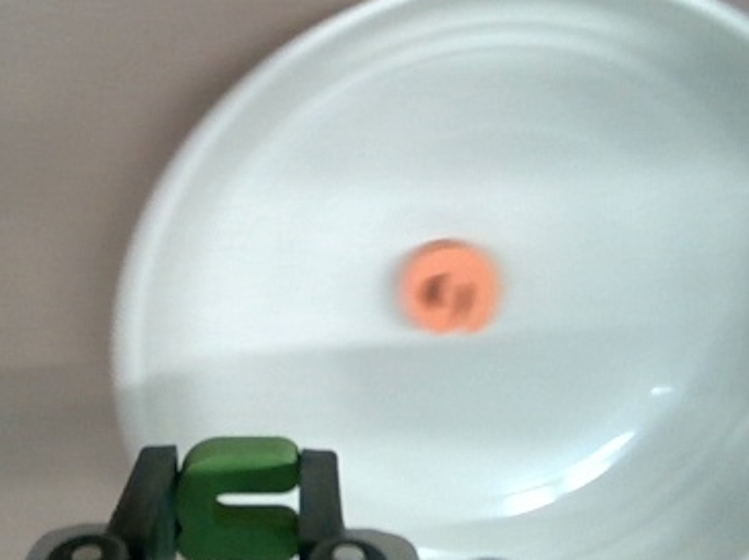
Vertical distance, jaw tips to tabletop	6.7 cm
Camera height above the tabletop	20.5 cm
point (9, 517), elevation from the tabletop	0.0 cm
